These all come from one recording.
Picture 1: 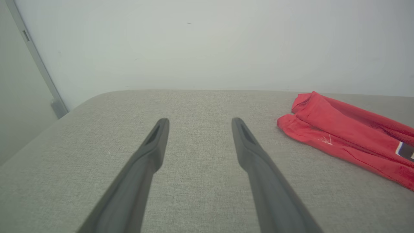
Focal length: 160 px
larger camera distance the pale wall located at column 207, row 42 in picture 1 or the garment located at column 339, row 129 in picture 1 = The pale wall.
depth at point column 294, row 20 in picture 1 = 49.3 cm.
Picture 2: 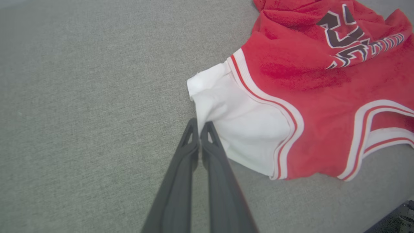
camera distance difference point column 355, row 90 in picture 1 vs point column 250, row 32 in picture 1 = 8.0 cm.
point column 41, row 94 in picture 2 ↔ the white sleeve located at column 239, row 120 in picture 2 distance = 22.3 cm.
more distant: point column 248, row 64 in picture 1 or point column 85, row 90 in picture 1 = Point column 85, row 90 in picture 1.
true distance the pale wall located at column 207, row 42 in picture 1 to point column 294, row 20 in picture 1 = 28.6 cm.
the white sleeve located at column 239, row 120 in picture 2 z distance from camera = 14.5 cm.
